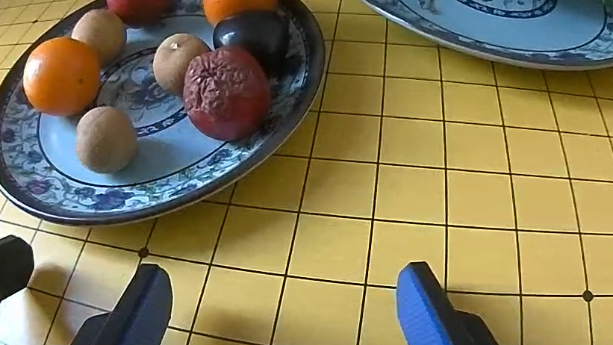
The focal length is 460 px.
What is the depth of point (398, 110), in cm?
17.0
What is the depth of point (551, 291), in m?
0.118
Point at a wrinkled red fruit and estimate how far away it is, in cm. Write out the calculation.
Location: (225, 98)
Opposite edges: (215, 50), (238, 140)
Size in pixels = √((238 − 215)² + (140 − 50)²) = 93 px
True size ≈ 3.0 cm
Distance from the camera = focal length × true size ÷ size in pixels = 460 × 3.0 ÷ 93 = 14.8 cm
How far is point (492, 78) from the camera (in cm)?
17.6
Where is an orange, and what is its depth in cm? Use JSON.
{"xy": [63, 67], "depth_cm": 16.3}
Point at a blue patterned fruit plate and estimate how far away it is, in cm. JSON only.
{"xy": [473, 7], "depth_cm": 20.1}
